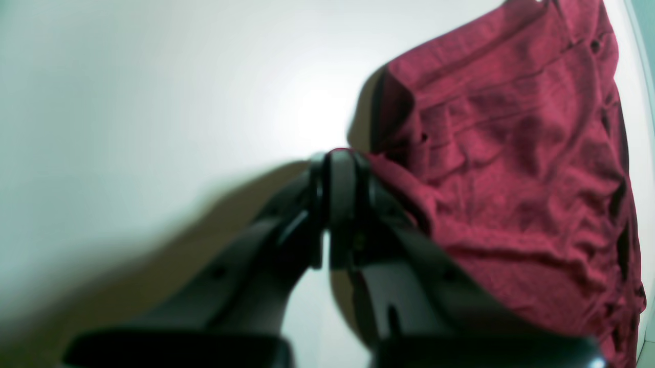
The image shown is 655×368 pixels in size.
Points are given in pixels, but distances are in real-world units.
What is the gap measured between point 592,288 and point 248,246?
1.130ft

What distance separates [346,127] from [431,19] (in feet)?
0.278

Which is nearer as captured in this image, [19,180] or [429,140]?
[19,180]

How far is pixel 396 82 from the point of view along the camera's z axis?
0.140 m

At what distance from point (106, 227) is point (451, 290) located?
0.100 meters

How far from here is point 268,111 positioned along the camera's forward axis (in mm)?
109

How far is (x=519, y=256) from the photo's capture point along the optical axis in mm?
200

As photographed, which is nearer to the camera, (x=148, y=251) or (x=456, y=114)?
(x=148, y=251)

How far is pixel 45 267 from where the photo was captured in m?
0.078

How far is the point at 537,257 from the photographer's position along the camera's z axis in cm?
21.1

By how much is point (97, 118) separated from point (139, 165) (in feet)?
0.057

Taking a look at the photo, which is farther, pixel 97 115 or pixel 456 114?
pixel 456 114

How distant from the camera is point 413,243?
73 millimetres

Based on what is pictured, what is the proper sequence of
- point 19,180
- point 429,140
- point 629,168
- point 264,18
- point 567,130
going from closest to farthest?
1. point 19,180
2. point 264,18
3. point 429,140
4. point 567,130
5. point 629,168

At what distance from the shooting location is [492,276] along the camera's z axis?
189 mm

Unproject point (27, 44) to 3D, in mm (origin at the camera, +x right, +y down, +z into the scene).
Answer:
(-84, -39, 75)

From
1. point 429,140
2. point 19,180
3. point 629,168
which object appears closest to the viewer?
point 19,180

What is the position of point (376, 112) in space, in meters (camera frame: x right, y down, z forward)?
(0.022, -0.037, 0.137)

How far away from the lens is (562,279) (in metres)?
0.235

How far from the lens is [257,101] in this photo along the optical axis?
0.107 m

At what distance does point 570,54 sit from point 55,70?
0.304m

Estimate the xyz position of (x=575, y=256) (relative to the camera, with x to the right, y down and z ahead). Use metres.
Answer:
(0.210, 0.060, 0.238)

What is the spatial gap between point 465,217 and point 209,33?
0.163 metres
